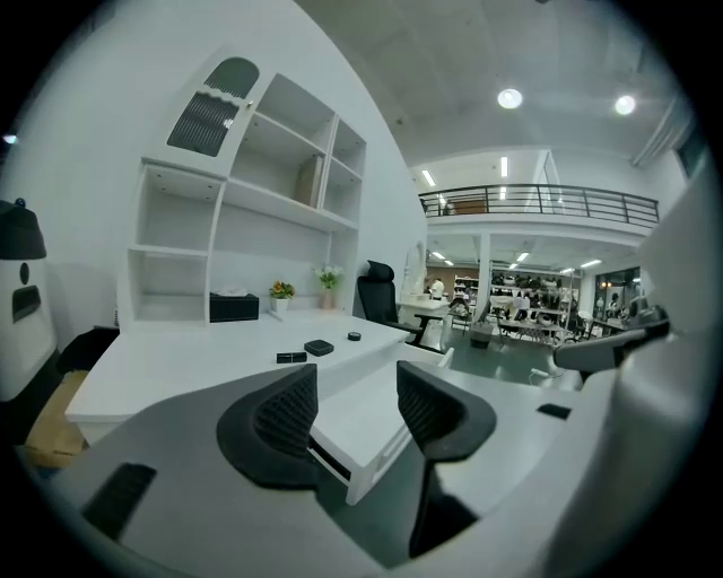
| farthest of the surface at column 373, row 395 and the surface at column 379, row 411 | the surface at column 373, row 395 |
| farthest of the surface at column 476, row 335 and the surface at column 228, row 211 | the surface at column 476, row 335 |
| the surface at column 321, row 359 depth value | 41cm |
| the surface at column 379, row 411 distance from the surface at column 373, row 395 | 7cm |
| lens-to-surface at column 363, row 422 distance | 35cm |
| sensor-to-surface at column 324, row 422 distance | 33cm |
